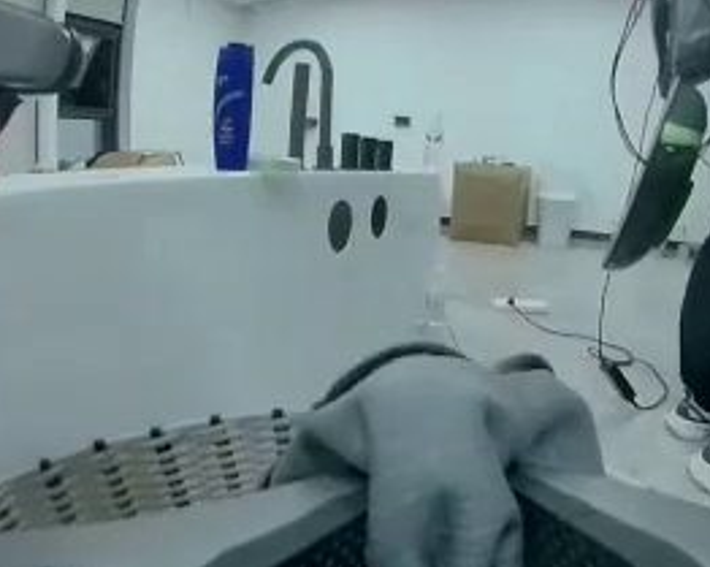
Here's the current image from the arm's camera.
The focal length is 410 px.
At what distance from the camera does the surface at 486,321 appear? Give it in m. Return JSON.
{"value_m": 1.551}

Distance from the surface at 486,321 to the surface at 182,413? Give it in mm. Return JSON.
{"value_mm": 1246}

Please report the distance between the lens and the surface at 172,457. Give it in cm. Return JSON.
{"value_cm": 27.8}

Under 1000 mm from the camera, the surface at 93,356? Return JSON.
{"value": true}

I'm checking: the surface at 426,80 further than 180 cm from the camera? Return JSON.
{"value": true}

